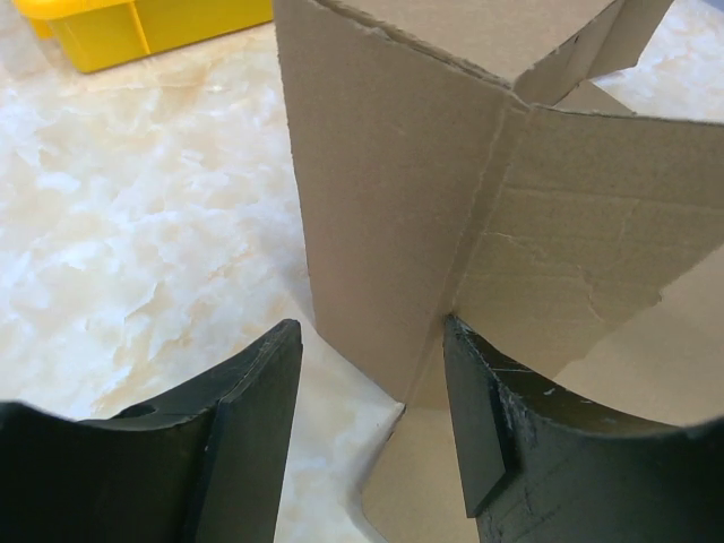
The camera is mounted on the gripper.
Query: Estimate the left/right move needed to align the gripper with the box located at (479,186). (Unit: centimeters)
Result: Something like 2.3 centimeters to the right.
